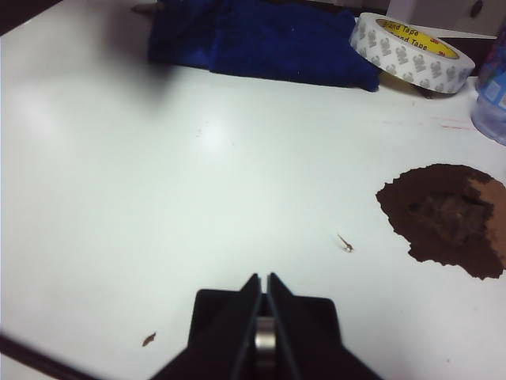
Q: Which of the USB flash drive at (265, 342) or the tape roll at (411, 51) could be slid left, as the camera sees it, without getting any closer to the other?
[A] the USB flash drive [B] the tape roll
A: [A]
Q: In the camera's view, which way would the USB flash drive at (265, 342) need to slide to line up with the tape roll at (411, 51): right or left?
[A] right [B] left
A: [A]
Q: Suppose the tape roll at (411, 51) were placed in the USB flash drive at (265, 342)'s spot. Would it appear larger in the camera image than it does now?
[A] no [B] yes
A: [B]
Q: With scissors working up from the picture's bottom, which of the tape roll at (411, 51) or the USB flash drive at (265, 342) do they reach first?
[A] the tape roll [B] the USB flash drive
A: [B]
